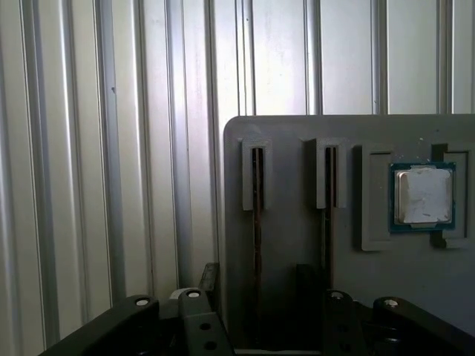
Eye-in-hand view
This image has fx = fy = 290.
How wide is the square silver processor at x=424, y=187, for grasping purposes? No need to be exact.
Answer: approximately 3cm
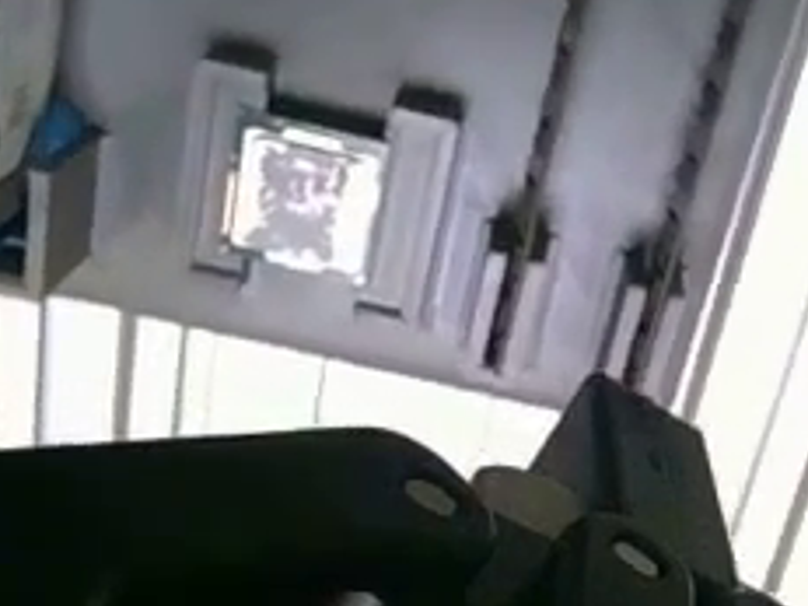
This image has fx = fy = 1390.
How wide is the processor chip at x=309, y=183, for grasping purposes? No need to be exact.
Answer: approximately 4cm
